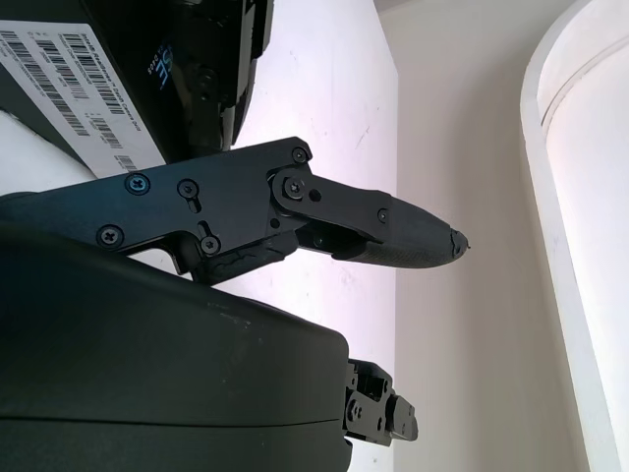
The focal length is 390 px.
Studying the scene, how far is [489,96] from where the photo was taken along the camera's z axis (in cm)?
78.8

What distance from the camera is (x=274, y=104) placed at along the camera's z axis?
380 mm

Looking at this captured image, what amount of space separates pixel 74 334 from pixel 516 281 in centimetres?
63.7

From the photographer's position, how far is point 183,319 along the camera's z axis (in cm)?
6.3

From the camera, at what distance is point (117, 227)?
0.07 meters

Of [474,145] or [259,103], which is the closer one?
[259,103]

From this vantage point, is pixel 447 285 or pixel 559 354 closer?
pixel 559 354

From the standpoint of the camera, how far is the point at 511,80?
0.78m

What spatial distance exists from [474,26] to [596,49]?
264 millimetres

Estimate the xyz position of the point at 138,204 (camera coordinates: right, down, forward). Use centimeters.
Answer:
(-3.4, -0.6, 7.2)

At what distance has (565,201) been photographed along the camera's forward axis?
2.136ft

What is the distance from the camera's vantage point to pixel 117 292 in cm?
5.6

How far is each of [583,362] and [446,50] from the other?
73.6cm

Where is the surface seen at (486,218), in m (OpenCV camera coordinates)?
(0.283, -0.031, 0.663)

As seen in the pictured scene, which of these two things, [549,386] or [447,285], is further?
[447,285]

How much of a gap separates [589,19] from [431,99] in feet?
0.99

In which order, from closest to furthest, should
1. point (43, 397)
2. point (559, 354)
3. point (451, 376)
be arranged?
point (43, 397) → point (559, 354) → point (451, 376)

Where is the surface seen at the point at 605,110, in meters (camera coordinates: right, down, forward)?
(0.518, -0.231, 0.699)

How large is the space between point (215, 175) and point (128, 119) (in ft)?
0.27

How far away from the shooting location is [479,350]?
572mm

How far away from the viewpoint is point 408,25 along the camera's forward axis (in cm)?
97.5

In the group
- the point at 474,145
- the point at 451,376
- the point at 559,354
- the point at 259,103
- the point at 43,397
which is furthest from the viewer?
the point at 474,145
